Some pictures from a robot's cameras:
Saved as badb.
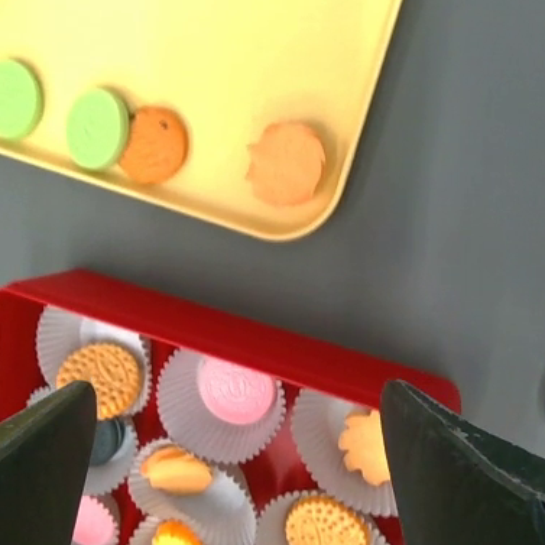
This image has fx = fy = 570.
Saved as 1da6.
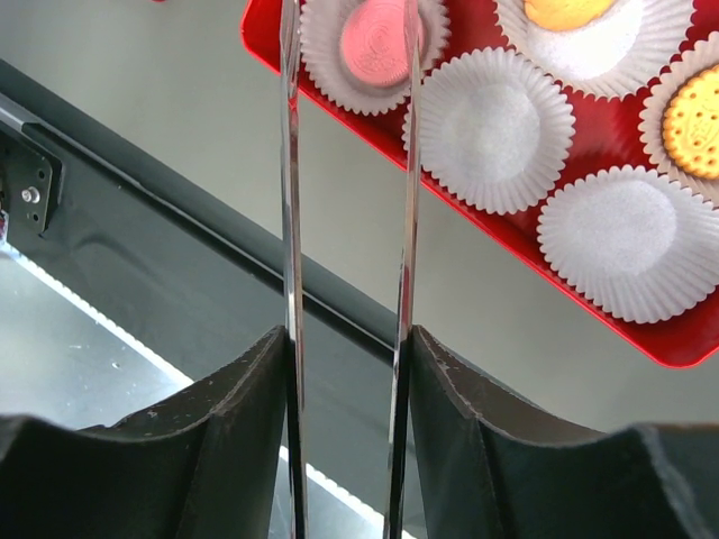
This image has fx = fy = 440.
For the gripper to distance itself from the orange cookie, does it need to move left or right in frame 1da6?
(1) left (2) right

(1)

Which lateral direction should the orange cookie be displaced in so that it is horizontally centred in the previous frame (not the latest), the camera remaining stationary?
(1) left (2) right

(2)

